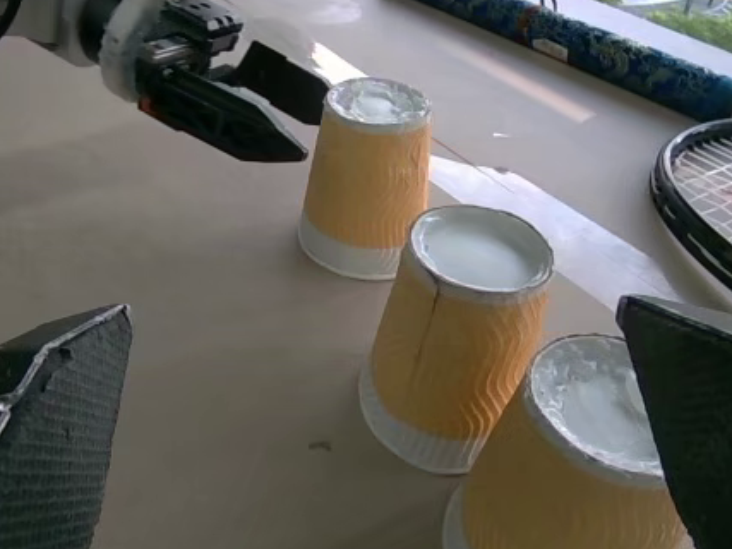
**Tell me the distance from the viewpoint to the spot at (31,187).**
Maybe 15.2in.

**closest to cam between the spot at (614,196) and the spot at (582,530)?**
The spot at (582,530) is nearer the lens.

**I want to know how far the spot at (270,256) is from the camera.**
The spot at (270,256) sits about 14.1in away.

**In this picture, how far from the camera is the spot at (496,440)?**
Approximately 8.4in.

